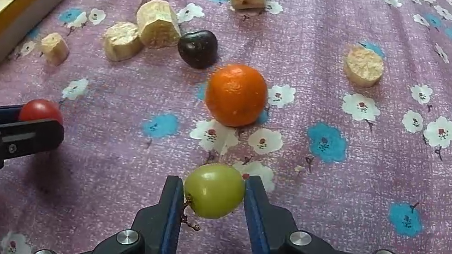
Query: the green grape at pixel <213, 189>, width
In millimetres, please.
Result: 26 mm
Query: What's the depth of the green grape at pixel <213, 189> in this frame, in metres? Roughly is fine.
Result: 0.11 m
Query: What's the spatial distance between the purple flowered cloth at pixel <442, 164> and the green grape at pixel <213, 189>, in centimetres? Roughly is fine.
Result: 15 cm
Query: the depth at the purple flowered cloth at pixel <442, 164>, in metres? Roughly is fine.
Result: 0.13 m
